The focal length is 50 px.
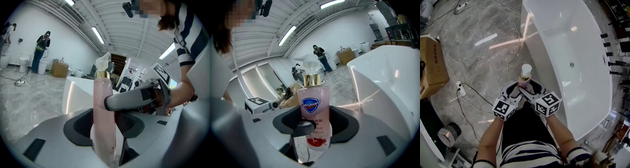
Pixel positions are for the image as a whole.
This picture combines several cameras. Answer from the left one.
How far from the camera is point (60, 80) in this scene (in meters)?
1.547

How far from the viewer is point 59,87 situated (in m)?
1.091

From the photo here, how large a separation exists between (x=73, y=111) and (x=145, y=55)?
3.841 meters

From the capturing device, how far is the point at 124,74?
328.2 cm

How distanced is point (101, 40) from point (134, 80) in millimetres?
2882

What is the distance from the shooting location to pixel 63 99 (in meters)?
0.532

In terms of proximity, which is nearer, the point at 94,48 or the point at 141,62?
the point at 141,62

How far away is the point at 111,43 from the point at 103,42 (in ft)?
1.609

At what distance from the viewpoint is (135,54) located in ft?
8.723

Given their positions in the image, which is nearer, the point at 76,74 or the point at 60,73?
the point at 60,73

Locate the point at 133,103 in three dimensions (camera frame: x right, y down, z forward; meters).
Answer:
(0.050, 0.034, 0.077)

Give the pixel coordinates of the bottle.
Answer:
(103,111)

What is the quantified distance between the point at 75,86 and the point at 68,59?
3.030m

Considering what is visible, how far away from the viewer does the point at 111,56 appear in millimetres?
3896

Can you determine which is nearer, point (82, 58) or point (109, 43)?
point (109, 43)

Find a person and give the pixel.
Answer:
(41, 48)

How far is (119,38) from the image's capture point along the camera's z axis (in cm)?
205.6

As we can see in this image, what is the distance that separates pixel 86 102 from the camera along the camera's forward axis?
1.269 ft

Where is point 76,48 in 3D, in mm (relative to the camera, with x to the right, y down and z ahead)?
(-1739, -2165, 2401)
